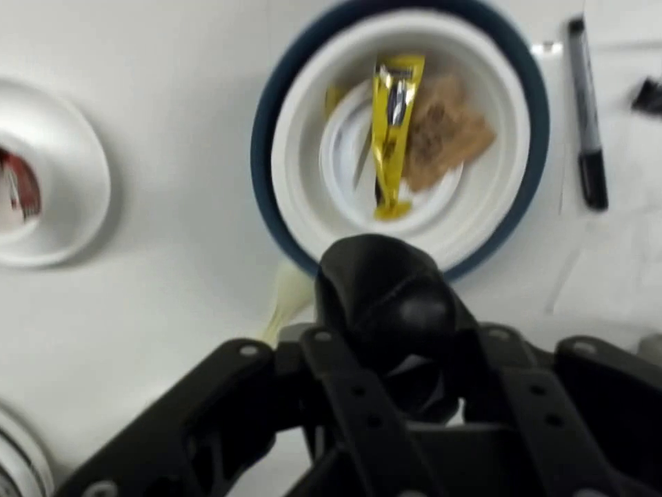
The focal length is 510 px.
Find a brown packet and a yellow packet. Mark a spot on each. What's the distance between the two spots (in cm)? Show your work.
Brown packet: pixel (445, 135), depth ≈ 30.9 cm
Yellow packet: pixel (388, 152), depth ≈ 30.9 cm
Difference in the image plane ≈ 3.6 cm
Depth difference = 30.9 - 30.9 = 0.0 cm
Distance = sqrt(difference in the image plane^2 + depth difference^2) = sqrt(3.6^2 + 0.0^2) = 3.6 cm
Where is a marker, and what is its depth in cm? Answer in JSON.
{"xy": [586, 110], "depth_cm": 35.4}
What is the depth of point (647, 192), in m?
0.386
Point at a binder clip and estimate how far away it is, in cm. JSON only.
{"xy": [661, 99], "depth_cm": 35.6}
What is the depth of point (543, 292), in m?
0.411
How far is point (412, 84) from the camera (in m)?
0.292
